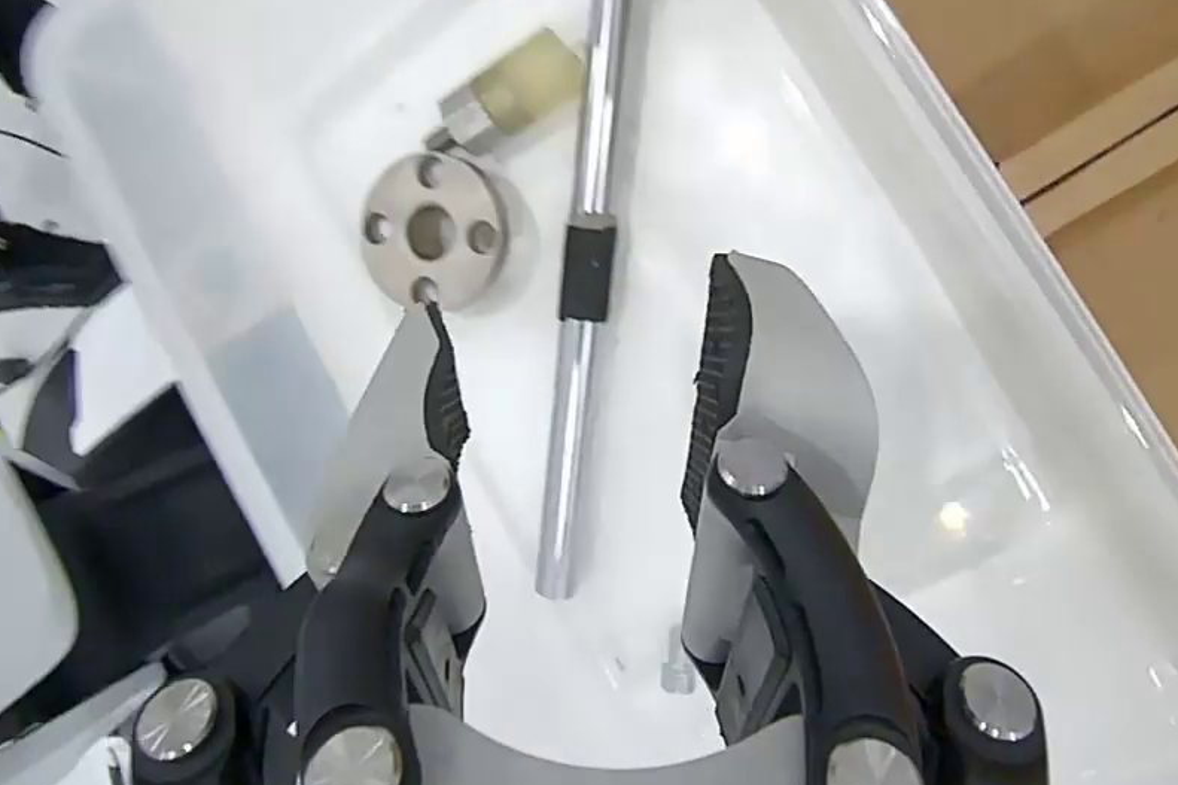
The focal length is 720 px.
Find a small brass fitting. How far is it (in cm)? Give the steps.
Position in the image: (511, 76)
Endpoints: (432, 150), (574, 52)
Size in pixels = √((574 − 432)² + (150 − 52)²) = 173 px
Real size ≈ 6.3 cm
Depth = focal length × real size ÷ size in pixels = 720 × 6.3 ÷ 173 = 26.2 cm
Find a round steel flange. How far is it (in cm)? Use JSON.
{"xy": [440, 234], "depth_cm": 25.4}
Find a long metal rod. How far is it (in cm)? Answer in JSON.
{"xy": [581, 234], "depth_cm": 24.0}
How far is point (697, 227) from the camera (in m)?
0.244
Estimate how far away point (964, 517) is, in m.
0.226
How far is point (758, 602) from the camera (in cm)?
8.1
